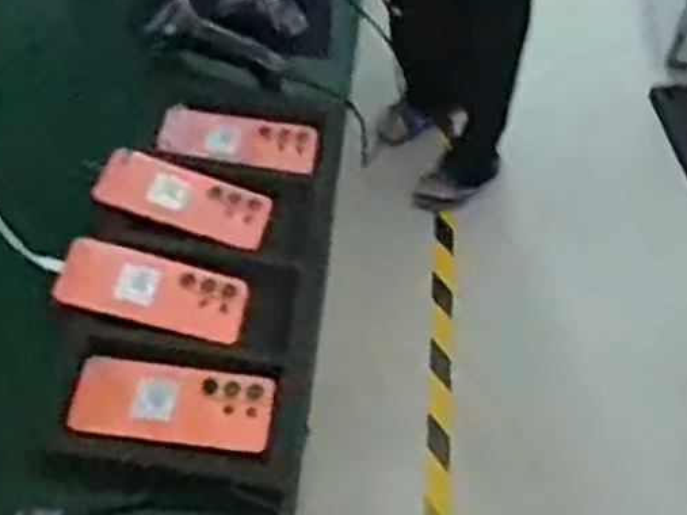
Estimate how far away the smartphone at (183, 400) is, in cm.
91.3
